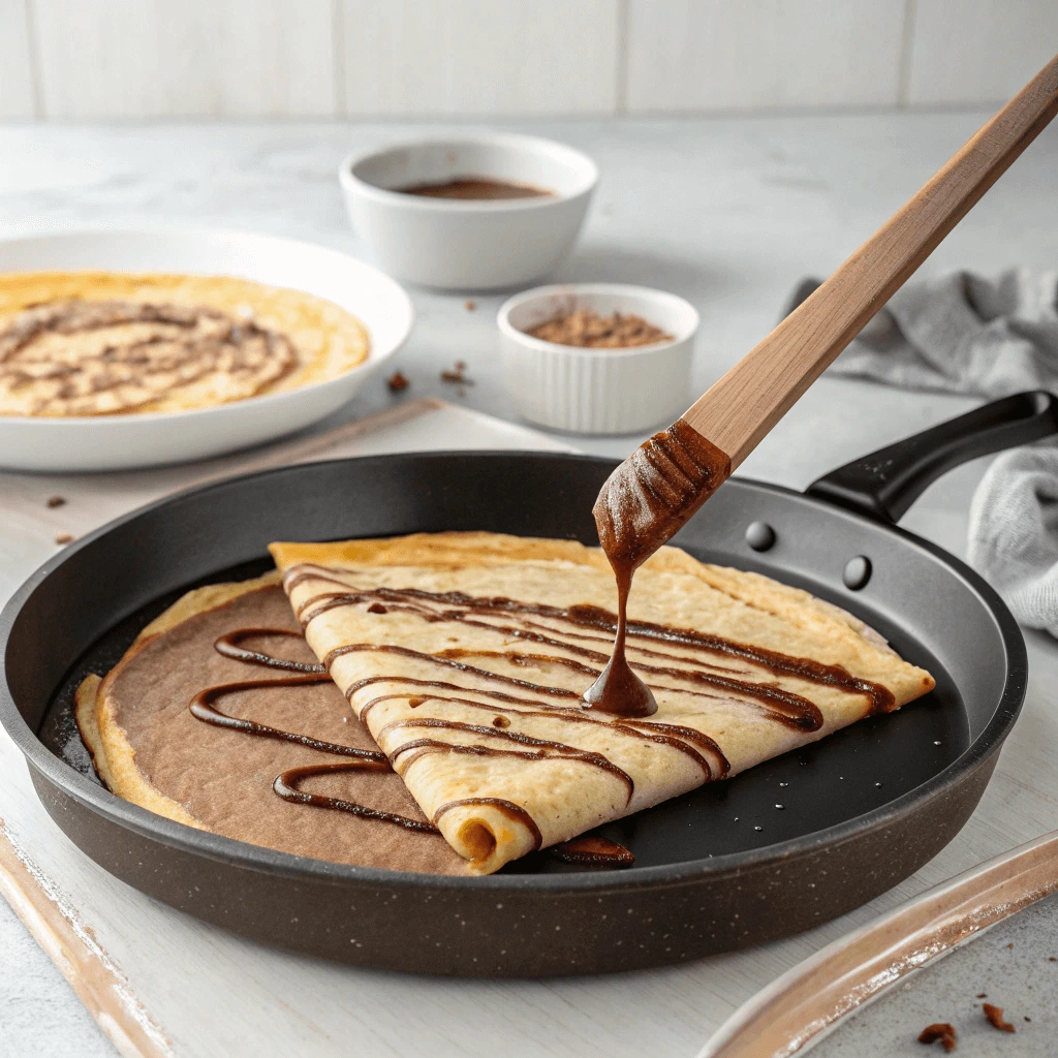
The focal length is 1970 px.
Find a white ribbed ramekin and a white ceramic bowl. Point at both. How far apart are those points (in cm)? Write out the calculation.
White ribbed ramekin: at (597, 371), depth ≈ 79.4 cm
White ceramic bowl: at (466, 222), depth ≈ 91.7 cm
Difference across the image ≈ 9.7 cm
Depth difference = 91.7 − 79.4 = 12.3 cm
Total distance = √(difference across the image² + depth difference²) = √(9.7² + 12.3²) = 15.7 cm
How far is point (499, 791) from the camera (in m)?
0.519
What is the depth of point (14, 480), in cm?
74.3
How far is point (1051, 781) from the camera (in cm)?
57.7
